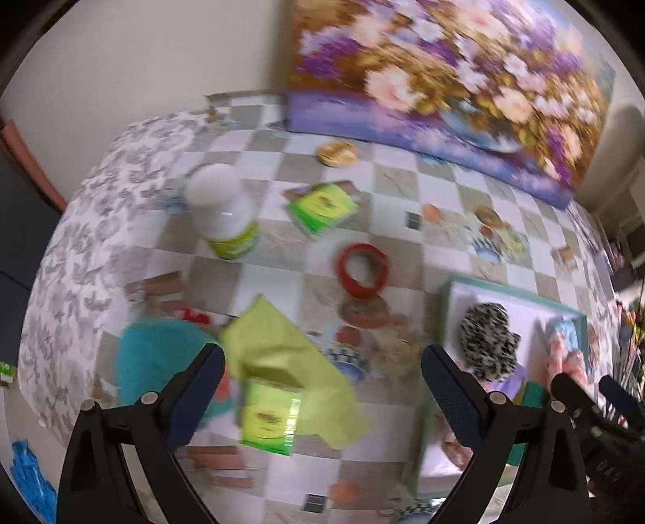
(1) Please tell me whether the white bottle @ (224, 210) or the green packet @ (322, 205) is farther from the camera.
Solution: The green packet
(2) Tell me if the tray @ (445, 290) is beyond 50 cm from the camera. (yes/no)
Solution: No
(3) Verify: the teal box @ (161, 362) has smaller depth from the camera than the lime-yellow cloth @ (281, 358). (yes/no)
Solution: Yes
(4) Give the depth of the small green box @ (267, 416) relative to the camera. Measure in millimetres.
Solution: ~178 mm
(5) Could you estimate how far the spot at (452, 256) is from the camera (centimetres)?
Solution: ~27.1 cm
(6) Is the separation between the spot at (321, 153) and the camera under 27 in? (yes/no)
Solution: Yes
